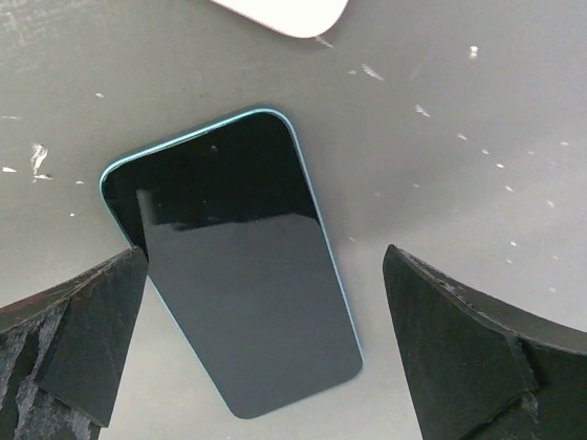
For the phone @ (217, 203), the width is 3 inches.
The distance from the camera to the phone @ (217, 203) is 6 inches.
